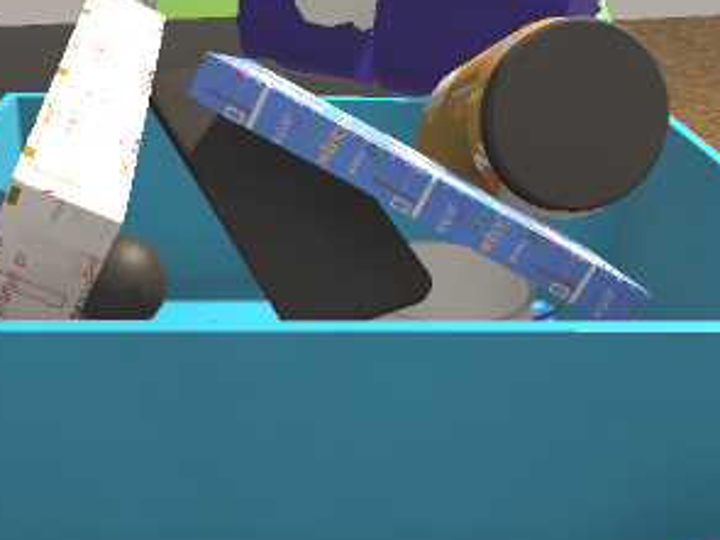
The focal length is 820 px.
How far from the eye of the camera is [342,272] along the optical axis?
1.163ft

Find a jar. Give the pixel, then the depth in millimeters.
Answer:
(552,118), 365 millimeters

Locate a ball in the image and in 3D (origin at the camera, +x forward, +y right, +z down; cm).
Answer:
(128, 282), at (44.3, -12.7, 0.7)

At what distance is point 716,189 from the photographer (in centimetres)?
42.4

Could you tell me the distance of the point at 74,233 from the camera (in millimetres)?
267

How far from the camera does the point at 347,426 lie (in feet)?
0.932

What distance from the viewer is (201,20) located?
123.2 cm

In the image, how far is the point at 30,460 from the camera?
28.0cm

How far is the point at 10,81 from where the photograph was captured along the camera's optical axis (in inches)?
36.28

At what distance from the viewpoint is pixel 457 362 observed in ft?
0.903

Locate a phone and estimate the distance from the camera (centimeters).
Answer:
[291,216], 36.5 centimeters

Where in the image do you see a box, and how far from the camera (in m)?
(72, 169), 0.273 m

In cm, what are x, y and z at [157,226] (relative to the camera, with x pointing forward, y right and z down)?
(51.7, -12.8, -2.7)

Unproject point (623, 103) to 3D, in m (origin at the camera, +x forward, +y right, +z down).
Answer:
(0.369, 0.112, -0.070)
